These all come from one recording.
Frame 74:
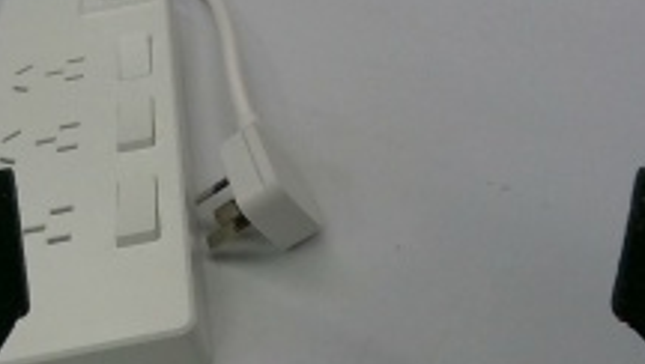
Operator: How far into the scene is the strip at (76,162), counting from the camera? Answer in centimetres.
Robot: The strip at (76,162) has a depth from the camera of 22.9 centimeters.
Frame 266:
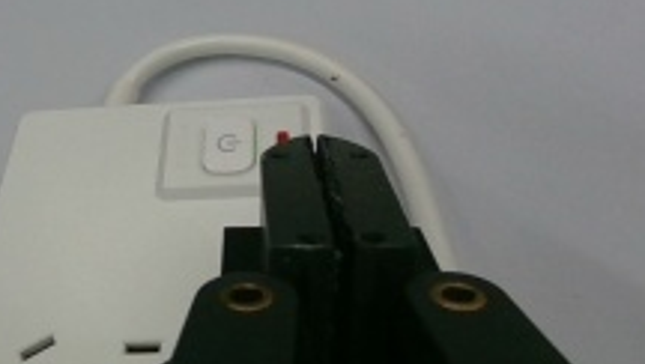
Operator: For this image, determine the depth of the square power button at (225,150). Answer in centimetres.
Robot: The square power button at (225,150) sits 16.3 centimeters from the camera.
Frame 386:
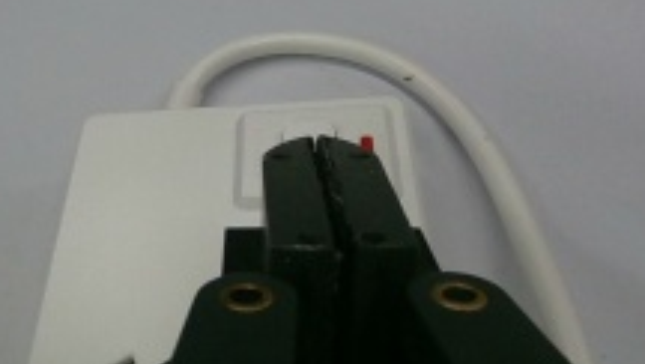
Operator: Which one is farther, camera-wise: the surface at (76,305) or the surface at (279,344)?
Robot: Between the surface at (76,305) and the surface at (279,344), the one lying at greater depth is the surface at (76,305).
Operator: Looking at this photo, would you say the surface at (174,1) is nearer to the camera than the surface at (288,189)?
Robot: no
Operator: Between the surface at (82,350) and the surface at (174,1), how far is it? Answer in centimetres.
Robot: The 3D distance between the surface at (174,1) and the surface at (82,350) comes to 14.2 centimeters.
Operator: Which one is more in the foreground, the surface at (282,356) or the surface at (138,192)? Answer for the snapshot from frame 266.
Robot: Measured from the camera, the closer of the surface at (282,356) and the surface at (138,192) is the surface at (282,356).
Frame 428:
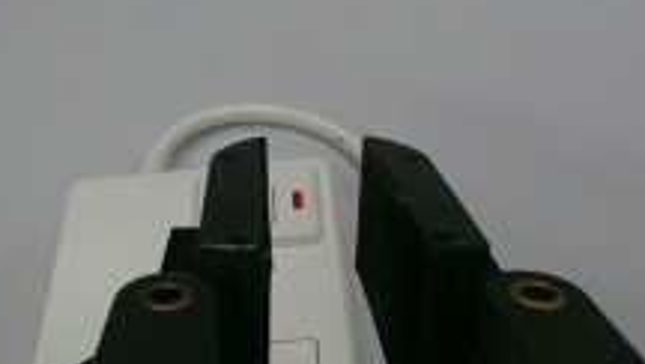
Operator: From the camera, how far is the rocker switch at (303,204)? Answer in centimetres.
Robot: Measured from the camera, the rocker switch at (303,204) is 19.4 centimeters away.
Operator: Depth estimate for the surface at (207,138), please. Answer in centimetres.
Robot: Judging by eye, the surface at (207,138) is 24.9 centimeters from the camera.
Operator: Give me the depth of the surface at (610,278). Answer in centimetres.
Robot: From the viewpoint of this photo, the surface at (610,278) is 20.6 centimeters away.
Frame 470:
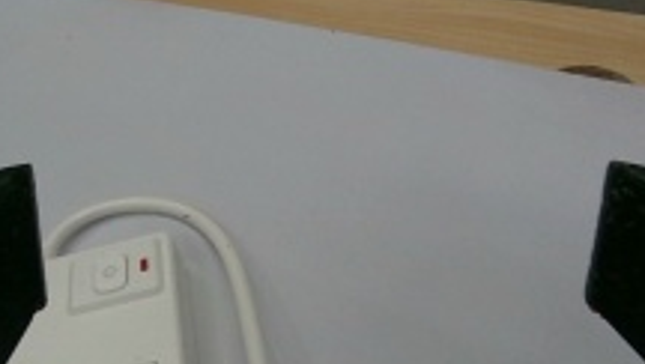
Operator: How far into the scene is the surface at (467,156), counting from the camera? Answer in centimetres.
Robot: Measured from the camera, the surface at (467,156) is 31.9 centimeters away.
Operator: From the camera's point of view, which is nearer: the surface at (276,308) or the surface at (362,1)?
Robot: Measured from the camera, the closer of the surface at (276,308) and the surface at (362,1) is the surface at (276,308).
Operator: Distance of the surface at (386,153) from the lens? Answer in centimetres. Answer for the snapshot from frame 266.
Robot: The z-distance from the camera to the surface at (386,153) is 19.5 centimeters.
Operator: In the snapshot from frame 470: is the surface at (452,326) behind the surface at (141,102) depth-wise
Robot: no
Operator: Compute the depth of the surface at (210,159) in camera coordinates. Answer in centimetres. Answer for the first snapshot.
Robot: In camera coordinates, the surface at (210,159) has a depth of 26.1 centimeters.
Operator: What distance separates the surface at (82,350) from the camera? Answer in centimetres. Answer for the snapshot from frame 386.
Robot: From the lens, the surface at (82,350) is about 13.1 centimeters away.
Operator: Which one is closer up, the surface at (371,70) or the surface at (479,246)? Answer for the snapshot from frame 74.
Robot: Weighing the surface at (371,70) against the surface at (479,246) for camera distance, the nearer is the surface at (479,246).
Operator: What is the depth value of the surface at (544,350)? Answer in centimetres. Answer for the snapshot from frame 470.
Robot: Relative to the camera, the surface at (544,350) sits at a depth of 24.5 centimeters.
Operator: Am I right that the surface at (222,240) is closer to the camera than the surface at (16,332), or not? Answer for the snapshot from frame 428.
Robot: yes
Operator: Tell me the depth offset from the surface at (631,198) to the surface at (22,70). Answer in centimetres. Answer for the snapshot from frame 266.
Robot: Measured from the camera, the surface at (22,70) sits behind the surface at (631,198) by 3.2 centimeters.
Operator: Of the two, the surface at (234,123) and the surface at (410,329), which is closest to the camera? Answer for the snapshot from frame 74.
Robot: The surface at (234,123) and the surface at (410,329) differ in depth, and the closer of them is the surface at (410,329).
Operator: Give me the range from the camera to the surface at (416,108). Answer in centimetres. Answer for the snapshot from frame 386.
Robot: Seen from the camera, the surface at (416,108) lies at a depth of 19.6 centimeters.
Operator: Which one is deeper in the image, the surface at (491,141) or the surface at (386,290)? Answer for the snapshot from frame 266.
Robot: Of the surface at (386,290) and the surface at (491,141), the one with the larger depth is the surface at (491,141).
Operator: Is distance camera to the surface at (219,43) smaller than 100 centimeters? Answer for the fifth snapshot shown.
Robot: yes
